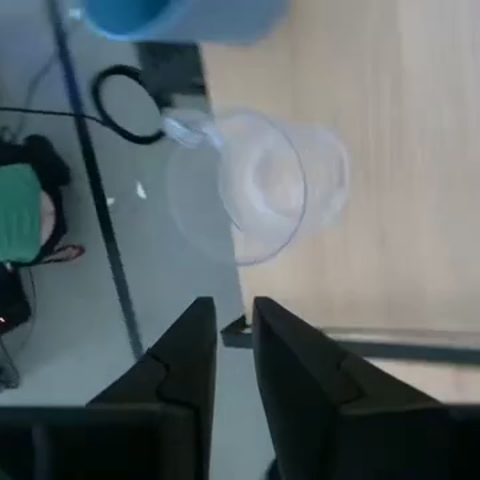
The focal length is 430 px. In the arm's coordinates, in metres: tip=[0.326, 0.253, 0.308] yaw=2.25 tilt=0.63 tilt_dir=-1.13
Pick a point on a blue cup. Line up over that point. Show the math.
Blue cup: pixel (220, 22)
Where the gripper would land: (384, 228)
Error right in the image ≈ -0.072 m
Error up in the image ≈ 0.104 m
Image right, in the arm's axes = (cos(yaw), sin(yaw)) = (cos(2.25), sin(2.25)) = (-0.628, 0.778)
Image up, in the arm's axes = (-sin(yaw), cos(yaw)) = (-0.778, -0.628)
Move = error right · image right + error up · image up = -0.072 · (-0.628, 0.778) + 0.104 · (-0.778, -0.628) = (-0.036, -0.121) m
Target = tip + move = (0.326, 0.253) + (-0.036, -0.121) = (0.290, 0.132) m
Distance to move = √((-0.036)² + (-0.121)²) = 0.126 m
Lined up to begin with (within 0.02 m)? 0.126 ≥ 0.02, so no
